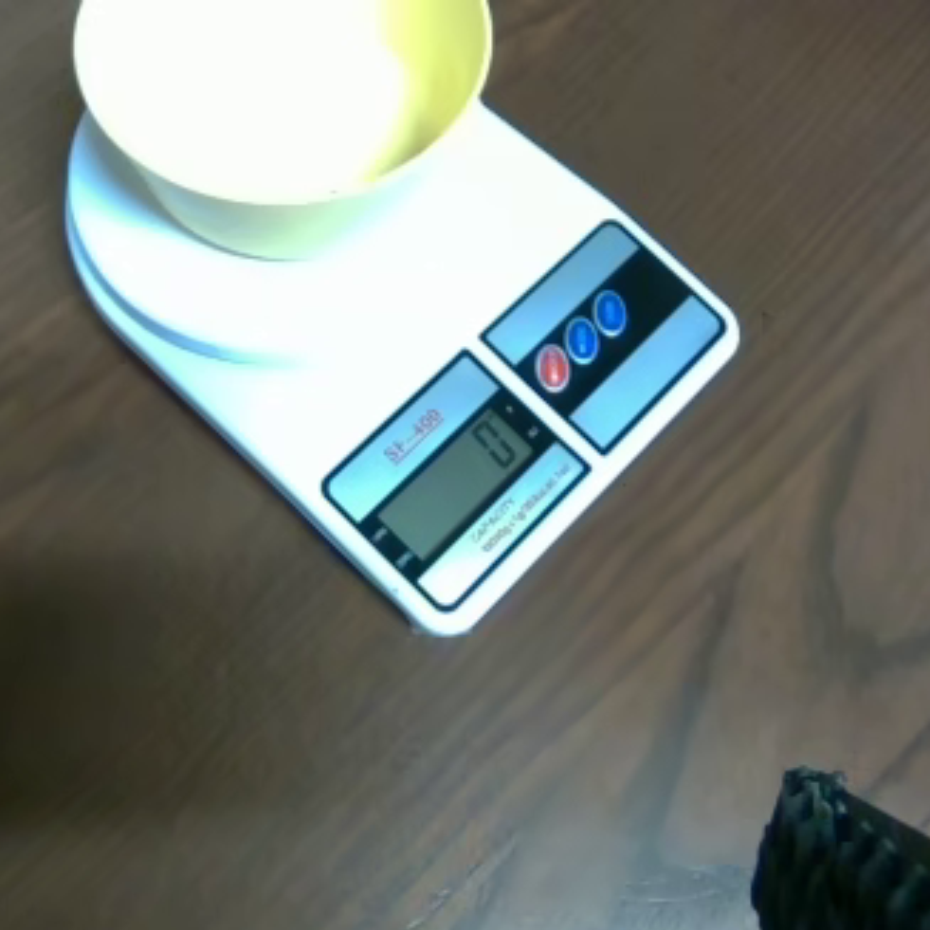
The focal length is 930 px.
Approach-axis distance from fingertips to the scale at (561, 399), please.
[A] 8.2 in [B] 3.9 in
A
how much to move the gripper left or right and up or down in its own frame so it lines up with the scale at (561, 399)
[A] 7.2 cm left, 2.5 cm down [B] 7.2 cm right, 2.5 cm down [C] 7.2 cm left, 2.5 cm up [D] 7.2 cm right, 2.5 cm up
B
